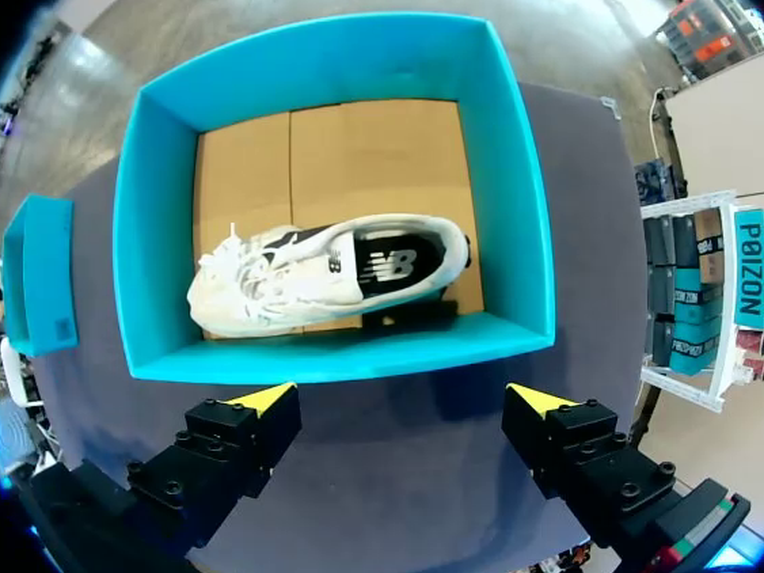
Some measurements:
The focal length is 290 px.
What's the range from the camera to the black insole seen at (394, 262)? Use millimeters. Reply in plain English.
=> The camera sees the black insole seen at (394, 262) at a depth of 267 millimeters.
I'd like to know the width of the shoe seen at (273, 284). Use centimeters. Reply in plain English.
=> To fit around the shoe seen at (273, 284), the fingers should spread 7.2 centimeters.
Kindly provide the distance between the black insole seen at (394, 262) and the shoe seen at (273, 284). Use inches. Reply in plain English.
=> The distance from the black insole seen at (394, 262) to the shoe seen at (273, 284) is 4.4 inches.
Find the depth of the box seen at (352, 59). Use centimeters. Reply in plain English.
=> The box seen at (352, 59) appears at a camera distance of 22.0 centimeters.
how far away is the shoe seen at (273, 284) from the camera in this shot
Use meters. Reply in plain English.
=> The shoe seen at (273, 284) has a depth from the camera of 0.218 meters.
